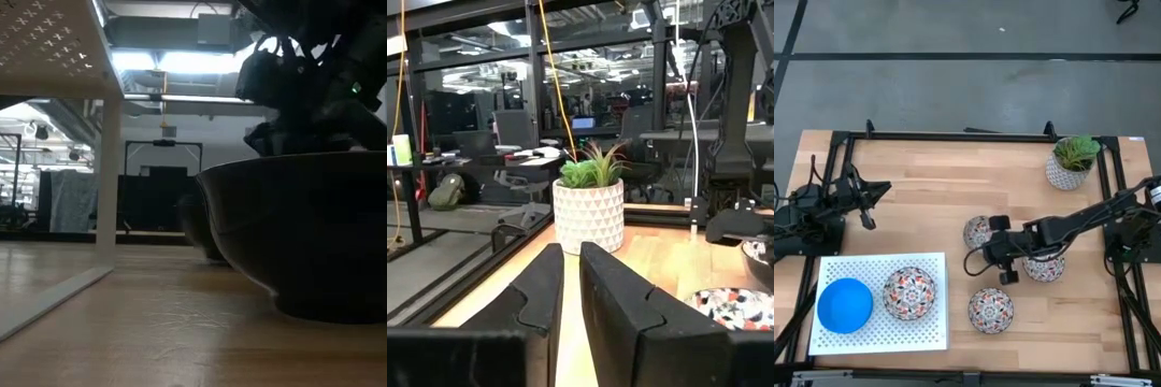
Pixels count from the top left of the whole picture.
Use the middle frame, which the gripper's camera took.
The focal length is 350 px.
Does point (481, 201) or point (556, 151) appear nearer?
point (556, 151)

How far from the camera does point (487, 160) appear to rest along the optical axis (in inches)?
85.58

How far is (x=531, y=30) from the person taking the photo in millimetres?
3289

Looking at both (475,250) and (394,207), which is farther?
(394,207)

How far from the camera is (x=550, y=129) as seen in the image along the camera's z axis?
138.98 inches

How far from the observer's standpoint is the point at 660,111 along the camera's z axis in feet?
4.274

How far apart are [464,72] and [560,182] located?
3279mm

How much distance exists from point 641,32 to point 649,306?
12.335 feet

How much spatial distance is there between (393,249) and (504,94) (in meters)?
1.848

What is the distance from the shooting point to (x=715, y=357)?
0.139ft

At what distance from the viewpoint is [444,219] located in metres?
3.258

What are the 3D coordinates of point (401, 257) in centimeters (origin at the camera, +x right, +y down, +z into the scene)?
(-137.8, 49.3, 252.8)

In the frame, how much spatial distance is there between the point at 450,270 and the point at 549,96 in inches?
78.94

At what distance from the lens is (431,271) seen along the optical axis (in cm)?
229.7

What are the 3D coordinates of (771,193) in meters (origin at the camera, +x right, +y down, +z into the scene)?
(0.554, -0.001, 1.085)

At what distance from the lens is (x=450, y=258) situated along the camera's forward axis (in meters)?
2.487

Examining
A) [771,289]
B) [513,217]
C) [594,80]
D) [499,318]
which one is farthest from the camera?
[594,80]
